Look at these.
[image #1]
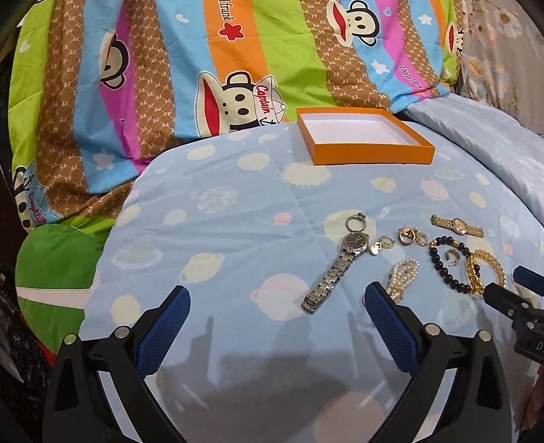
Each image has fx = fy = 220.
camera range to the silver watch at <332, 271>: 17 cm
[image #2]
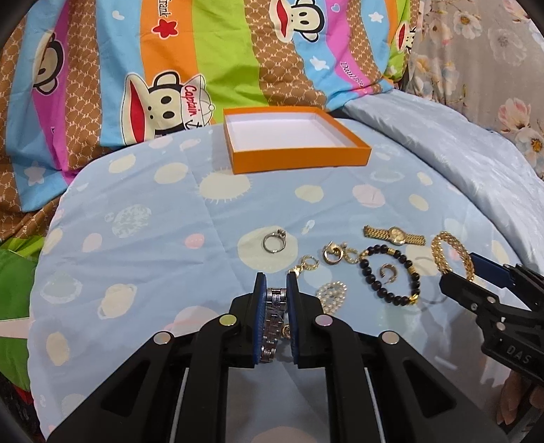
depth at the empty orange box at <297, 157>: 27 cm
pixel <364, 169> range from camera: 30 cm
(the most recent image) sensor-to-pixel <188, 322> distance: 14 cm
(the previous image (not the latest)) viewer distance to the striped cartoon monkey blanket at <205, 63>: 38 cm
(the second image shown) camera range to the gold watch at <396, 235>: 20 cm
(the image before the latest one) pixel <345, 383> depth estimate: 11 cm
